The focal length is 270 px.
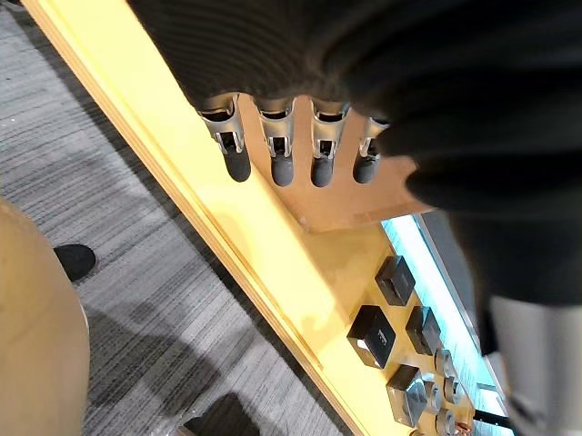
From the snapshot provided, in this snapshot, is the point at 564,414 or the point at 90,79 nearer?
the point at 564,414

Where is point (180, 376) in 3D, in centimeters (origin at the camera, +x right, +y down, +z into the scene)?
(-23.8, 30.1, 55.5)

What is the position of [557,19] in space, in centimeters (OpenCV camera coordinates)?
(4.1, -3.3, 4.3)

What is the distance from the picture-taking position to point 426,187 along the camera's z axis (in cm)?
6.3

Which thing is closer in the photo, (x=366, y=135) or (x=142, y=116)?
(x=366, y=135)

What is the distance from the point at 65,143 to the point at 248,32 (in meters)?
0.610

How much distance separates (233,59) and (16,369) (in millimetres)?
147

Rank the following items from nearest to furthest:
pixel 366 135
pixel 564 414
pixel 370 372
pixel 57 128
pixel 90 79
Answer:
pixel 564 414 → pixel 366 135 → pixel 90 79 → pixel 57 128 → pixel 370 372

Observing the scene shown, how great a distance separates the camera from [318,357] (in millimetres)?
578

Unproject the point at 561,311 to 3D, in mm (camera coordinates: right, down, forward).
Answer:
(48, 16, 51)

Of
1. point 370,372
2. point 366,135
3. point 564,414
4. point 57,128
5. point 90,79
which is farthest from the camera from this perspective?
point 370,372

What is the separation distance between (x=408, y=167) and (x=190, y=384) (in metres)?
0.577

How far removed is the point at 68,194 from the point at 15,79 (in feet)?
0.701

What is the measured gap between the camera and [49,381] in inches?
4.94

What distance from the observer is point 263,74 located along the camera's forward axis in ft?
0.236

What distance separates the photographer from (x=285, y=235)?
1.867 ft

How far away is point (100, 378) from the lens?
0.471m

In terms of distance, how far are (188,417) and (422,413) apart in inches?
24.10

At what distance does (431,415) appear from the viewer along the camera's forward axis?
2.604ft

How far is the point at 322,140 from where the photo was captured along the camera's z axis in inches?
5.63

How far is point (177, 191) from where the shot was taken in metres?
0.453

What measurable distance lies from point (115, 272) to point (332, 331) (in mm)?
453
